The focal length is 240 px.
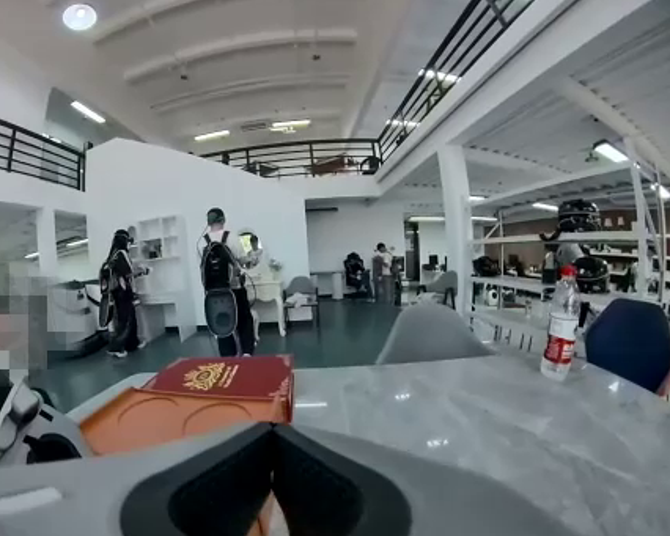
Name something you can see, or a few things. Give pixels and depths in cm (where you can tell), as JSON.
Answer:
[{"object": "lid", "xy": [219, 379], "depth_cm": 36.2}, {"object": "bottle", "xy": [560, 327]}, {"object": "box", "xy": [165, 417], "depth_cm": 20.9}, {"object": "worktop", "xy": [535, 451]}]

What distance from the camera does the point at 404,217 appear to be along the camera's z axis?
5.919m

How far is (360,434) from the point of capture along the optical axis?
297 millimetres

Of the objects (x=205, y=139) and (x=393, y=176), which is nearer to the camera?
(x=393, y=176)

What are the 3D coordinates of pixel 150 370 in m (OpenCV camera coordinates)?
(-1.892, 1.035, 1.825)

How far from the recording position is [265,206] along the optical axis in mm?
3378

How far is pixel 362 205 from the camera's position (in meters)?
5.723

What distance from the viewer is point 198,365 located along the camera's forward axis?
1.336 feet

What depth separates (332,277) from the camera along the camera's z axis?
5597 millimetres

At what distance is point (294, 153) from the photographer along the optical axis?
5121 millimetres

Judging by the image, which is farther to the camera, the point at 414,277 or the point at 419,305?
the point at 414,277

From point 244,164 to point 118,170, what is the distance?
9.084 ft

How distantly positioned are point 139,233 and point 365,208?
15.452ft

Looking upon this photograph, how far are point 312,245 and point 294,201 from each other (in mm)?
2079

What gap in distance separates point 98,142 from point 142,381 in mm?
6642

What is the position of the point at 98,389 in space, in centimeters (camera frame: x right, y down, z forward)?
(-216.5, 108.3, 132.1)

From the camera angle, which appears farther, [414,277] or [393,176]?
[414,277]

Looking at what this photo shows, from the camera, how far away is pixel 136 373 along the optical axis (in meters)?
1.730
